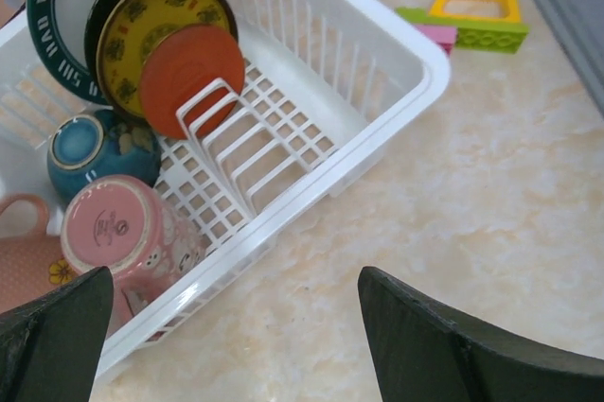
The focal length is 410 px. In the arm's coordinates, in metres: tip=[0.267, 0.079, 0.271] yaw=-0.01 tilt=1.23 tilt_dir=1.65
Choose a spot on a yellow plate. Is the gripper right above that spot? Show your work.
Yellow plate: at (152, 11)
Where the gripper would land: (301, 331)
Gap right in the image: about -0.111 m
Gap up in the image: about 0.272 m
Image right, in the arm's axes = (cos(yaw), sin(yaw)) = (cos(-0.01), sin(-0.01)) = (1.000, -0.010)
Image up, in the arm's axes = (-sin(yaw), cos(yaw)) = (0.010, 1.000)
Move = gap right * image right + gap up * image up = -0.111 * (1.000, -0.010) + 0.272 * (0.010, 1.000) = (-0.108, 0.273) m
Target = tip + move = (0.267, 0.079) + (-0.108, 0.273) = (0.159, 0.352) m
Distance to move = sqrt((-0.108)^2 + 0.273^2) = 0.294 m
Lined up (within 0.02 m)? 0.294 >= 0.02, so no
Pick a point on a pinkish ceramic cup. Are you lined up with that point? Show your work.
Pinkish ceramic cup: at (2, 271)
Where the gripper would land: (301, 331)
Gap right in the image: about -0.222 m
Gap up in the image: about 0.038 m
Image right, in the arm's axes = (cos(yaw), sin(yaw)) = (cos(-0.01), sin(-0.01)) = (1.000, -0.010)
Image up, in the arm's axes = (-sin(yaw), cos(yaw)) = (0.010, 1.000)
Move = gap right * image right + gap up * image up = -0.222 * (1.000, -0.010) + 0.038 * (0.010, 1.000) = (-0.222, 0.040) m
Target = tip + move = (0.267, 0.079) + (-0.222, 0.040) = (0.045, 0.119) m
Distance to move = sqrt((-0.222)^2 + 0.040^2) = 0.226 m
Lined up (within 0.02 m)? 0.226 >= 0.02, so no
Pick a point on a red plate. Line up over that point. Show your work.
Red plate: at (197, 55)
Where the gripper would land: (301, 331)
Gap right in the image: about -0.079 m
Gap up in the image: about 0.249 m
Image right, in the arm's axes = (cos(yaw), sin(yaw)) = (cos(-0.01), sin(-0.01)) = (1.000, -0.010)
Image up, in the arm's axes = (-sin(yaw), cos(yaw)) = (0.010, 1.000)
Move = gap right * image right + gap up * image up = -0.079 * (1.000, -0.010) + 0.249 * (0.010, 1.000) = (-0.077, 0.250) m
Target = tip + move = (0.267, 0.079) + (-0.077, 0.250) = (0.190, 0.329) m
Distance to move = sqrt((-0.077)^2 + 0.250^2) = 0.262 m
Lined up before moving (within 0.02 m)? 0.262 >= 0.02, so no
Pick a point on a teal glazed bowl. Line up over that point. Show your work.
Teal glazed bowl: at (99, 147)
Where the gripper would land: (301, 331)
Gap right in the image: about -0.178 m
Gap up in the image: about 0.167 m
Image right, in the arm's axes = (cos(yaw), sin(yaw)) = (cos(-0.01), sin(-0.01)) = (1.000, -0.010)
Image up, in the arm's axes = (-sin(yaw), cos(yaw)) = (0.010, 1.000)
Move = gap right * image right + gap up * image up = -0.178 * (1.000, -0.010) + 0.167 * (0.010, 1.000) = (-0.176, 0.169) m
Target = tip + move = (0.267, 0.079) + (-0.176, 0.169) = (0.091, 0.248) m
Distance to move = sqrt((-0.176)^2 + 0.169^2) = 0.244 m
Lined up before moving (within 0.02 m)? 0.244 >= 0.02, so no
